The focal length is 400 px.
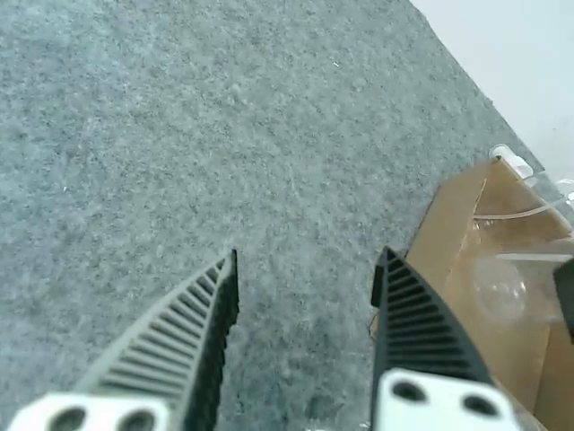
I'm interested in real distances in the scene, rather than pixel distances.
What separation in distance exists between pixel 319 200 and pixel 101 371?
208 millimetres

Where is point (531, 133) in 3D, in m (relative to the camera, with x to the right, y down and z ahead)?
(0.267, -0.097, 0.442)

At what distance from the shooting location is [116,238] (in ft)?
0.68

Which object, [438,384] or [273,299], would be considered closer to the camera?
[438,384]

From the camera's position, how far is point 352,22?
1.197ft

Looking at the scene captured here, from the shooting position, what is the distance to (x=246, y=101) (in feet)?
0.91

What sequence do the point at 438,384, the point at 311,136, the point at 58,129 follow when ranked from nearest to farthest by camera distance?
1. the point at 438,384
2. the point at 58,129
3. the point at 311,136

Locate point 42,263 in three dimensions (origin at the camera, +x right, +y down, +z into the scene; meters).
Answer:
(-0.114, 0.019, 0.190)

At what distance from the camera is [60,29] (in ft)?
0.77

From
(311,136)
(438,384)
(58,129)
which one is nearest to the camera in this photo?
(438,384)

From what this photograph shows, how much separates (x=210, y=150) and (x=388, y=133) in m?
0.16

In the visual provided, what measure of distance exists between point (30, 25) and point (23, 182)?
9.8cm

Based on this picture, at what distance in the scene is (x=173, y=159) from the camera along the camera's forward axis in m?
0.24

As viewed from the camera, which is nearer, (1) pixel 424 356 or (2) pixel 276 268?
(1) pixel 424 356

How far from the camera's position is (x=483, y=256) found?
34.0cm

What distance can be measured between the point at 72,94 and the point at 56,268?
98 mm

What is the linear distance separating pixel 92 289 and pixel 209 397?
127mm

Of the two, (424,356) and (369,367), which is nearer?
(424,356)

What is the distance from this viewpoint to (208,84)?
0.875 feet

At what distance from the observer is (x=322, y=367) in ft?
0.78

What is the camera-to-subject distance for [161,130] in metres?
0.24

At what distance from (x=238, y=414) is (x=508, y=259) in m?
0.27

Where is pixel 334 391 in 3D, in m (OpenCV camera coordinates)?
(0.028, 0.099, 0.237)
